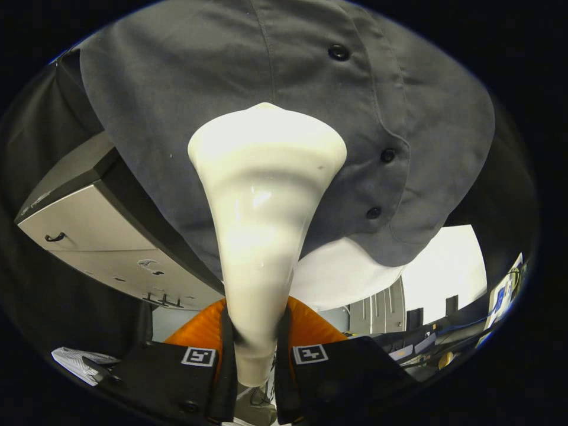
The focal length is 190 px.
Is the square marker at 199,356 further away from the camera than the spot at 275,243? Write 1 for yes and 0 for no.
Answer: 0
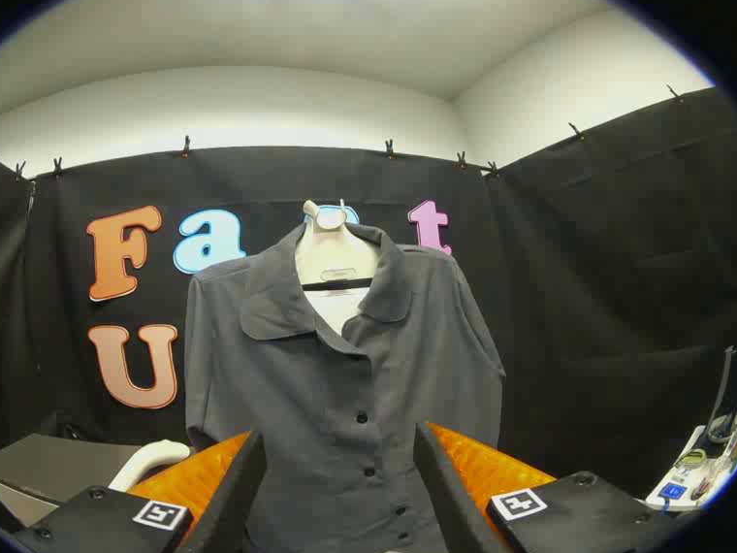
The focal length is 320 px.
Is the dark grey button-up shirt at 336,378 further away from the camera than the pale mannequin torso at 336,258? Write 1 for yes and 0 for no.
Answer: 0
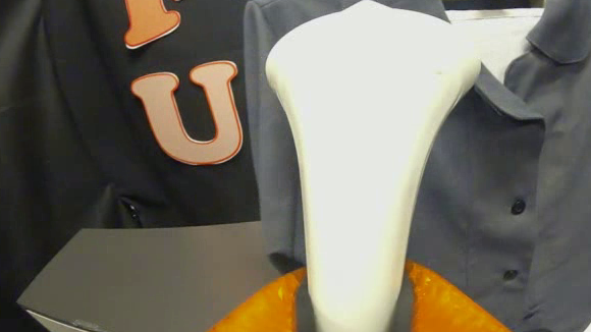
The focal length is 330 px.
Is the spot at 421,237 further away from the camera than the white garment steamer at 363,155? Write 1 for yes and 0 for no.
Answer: 1
